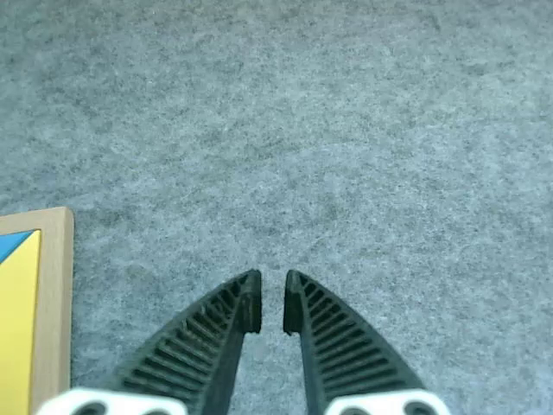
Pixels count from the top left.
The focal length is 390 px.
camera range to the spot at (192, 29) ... 233mm
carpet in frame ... true
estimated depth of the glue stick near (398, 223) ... no glue stick in this image
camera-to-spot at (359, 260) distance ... 173mm
